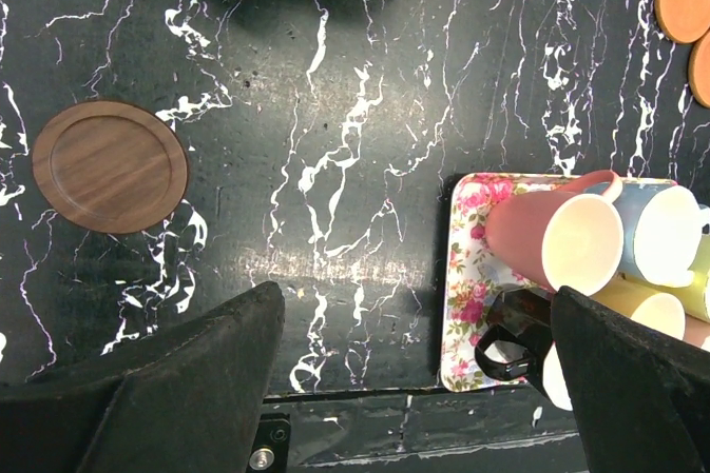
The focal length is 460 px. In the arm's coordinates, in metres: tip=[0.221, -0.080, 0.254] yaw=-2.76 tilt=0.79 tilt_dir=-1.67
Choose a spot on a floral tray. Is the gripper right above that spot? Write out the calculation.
Floral tray: pixel (463, 297)
Where the gripper would land: (292, 205)
Offset right in the image ≈ 0.156 m
Offset up in the image ≈ -0.097 m
Image right, in the arm's axes = (cos(yaw), sin(yaw)) = (cos(-2.76), sin(-2.76)) = (-0.928, -0.372)
Image up, in the arm's axes = (-sin(yaw), cos(yaw)) = (0.372, -0.928)
Move = offset right × image right + offset up × image up = 0.156 × (-0.928, -0.372) + (-0.097) × (0.372, -0.928) = (-0.181, 0.032) m
New position = tip + move = (0.221, -0.080) + (-0.181, 0.032) = (0.040, -0.048) m
Distance to move = √((-0.181)² + 0.032²) = 0.184 m
Lined up (within 0.02 m)? 0.184 ≥ 0.02, so no
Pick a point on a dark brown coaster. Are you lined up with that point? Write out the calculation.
Dark brown coaster: pixel (110, 166)
Where the gripper would land: (292, 205)
Offset right in the image ≈ -0.120 m
Offset up in the image ≈ 0.032 m
Image right, in the arm's axes = (cos(yaw), sin(yaw)) = (cos(-2.76), sin(-2.76)) = (-0.928, -0.372)
Image up, in the arm's axes = (-sin(yaw), cos(yaw)) = (0.372, -0.928)
Move = offset right × image right + offset up × image up = -0.120 × (-0.928, -0.372) + 0.032 × (0.372, -0.928) = (0.123, 0.015) m
New position = tip + move = (0.221, -0.080) + (0.123, 0.015) = (0.344, -0.065) m
Distance to move = √(0.123² + 0.015²) = 0.124 m
Lined up (within 0.02 m)? 0.124 ≥ 0.02, so no
